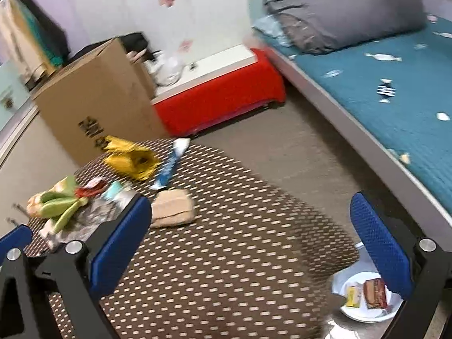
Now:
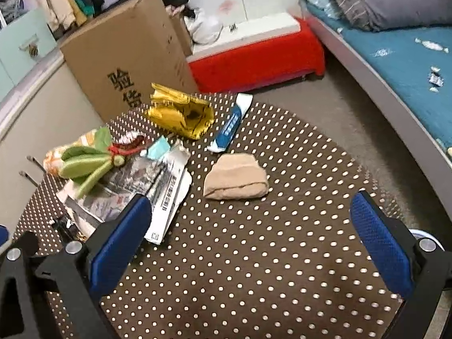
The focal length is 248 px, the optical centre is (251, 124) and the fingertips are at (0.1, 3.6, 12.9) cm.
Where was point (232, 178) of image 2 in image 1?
[167, 210]
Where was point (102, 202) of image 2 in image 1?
[74, 235]
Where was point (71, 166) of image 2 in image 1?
[47, 208]
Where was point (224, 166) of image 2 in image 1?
[161, 200]
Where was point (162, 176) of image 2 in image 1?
[114, 211]
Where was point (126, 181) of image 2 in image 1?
[89, 217]
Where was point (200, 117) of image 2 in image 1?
[148, 161]
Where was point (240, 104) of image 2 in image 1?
[177, 147]
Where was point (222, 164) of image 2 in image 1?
[160, 199]
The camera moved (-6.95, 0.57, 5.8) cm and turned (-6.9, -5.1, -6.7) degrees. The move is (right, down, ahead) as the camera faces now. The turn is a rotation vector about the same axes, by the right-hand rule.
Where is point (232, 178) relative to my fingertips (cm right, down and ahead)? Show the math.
Match in image 1: (167, 210)
Lens distortion: too large to triangulate
Depth ≈ 24.2 cm
Right of the camera = (x - centre x) · depth / focal length = (232 - 251) · 24.2 / 248 = -1.9 cm
Down from the camera = (y - centre y) · depth / focal length = (178 - 124) · 24.2 / 248 = 5.3 cm
From the fingertips = (right, down, depth) - fingertips = (-1.9, 5.3, 24.2) - (0.1, 3.6, 12.9) = (-2.0, 1.7, 11.3) cm
Between the fingers? no
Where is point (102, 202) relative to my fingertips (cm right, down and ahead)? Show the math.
Match in image 1: (74, 235)
Lens distortion: too large to triangulate
Depth ≈ 22.5 cm
Right of the camera ≈ -16.3 cm
Down from the camera ≈ 8.5 cm
From the fingertips = (right, down, depth) - fingertips = (-16.3, 8.5, 22.5) - (0.1, 3.6, 12.9) = (-16.4, 4.9, 9.6) cm
Between the fingers? no
